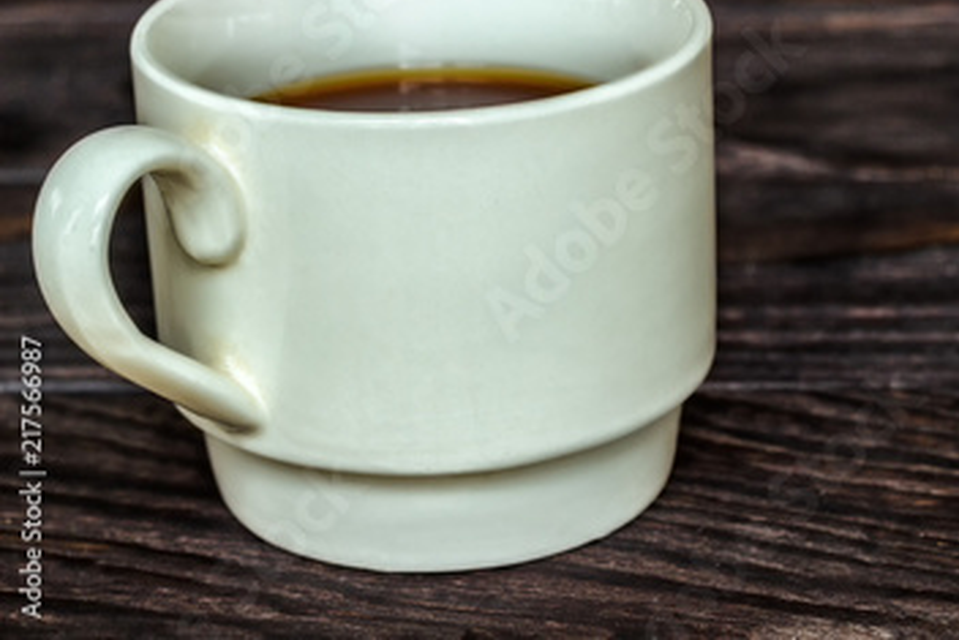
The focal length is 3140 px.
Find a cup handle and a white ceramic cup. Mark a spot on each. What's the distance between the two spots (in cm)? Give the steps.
Cup handle: pixel (88, 257), depth ≈ 43.1 cm
White ceramic cup: pixel (410, 243), depth ≈ 43.7 cm
Gap across the image ≈ 4.4 cm
Depth gap = 43.7 - 43.1 = 0.6 cm
Straight-line distance = sqrt(gap across the image^2 + depth gap^2) = sqrt(4.4^2 + 0.6^2) = 4.4 cm
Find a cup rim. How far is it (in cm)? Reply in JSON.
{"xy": [434, 115], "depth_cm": 43.2}
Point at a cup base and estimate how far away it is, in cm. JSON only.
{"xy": [448, 507], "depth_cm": 45.6}
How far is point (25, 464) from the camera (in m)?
0.498
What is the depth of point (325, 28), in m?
0.490
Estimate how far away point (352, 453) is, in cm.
44.7
